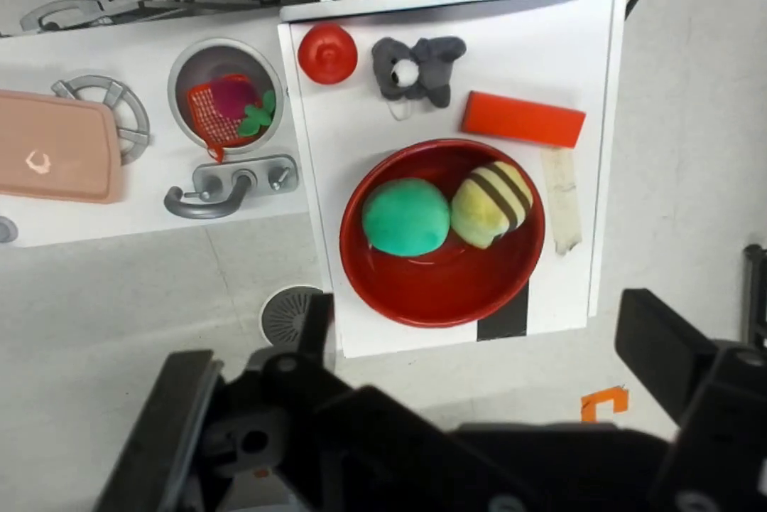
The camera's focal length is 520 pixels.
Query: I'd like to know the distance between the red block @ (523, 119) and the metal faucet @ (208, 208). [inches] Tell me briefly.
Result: Straight line: 16.8 in.
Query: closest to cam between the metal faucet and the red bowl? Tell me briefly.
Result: The red bowl is nearer.
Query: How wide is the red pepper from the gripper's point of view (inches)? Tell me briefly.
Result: 1.5 in wide.
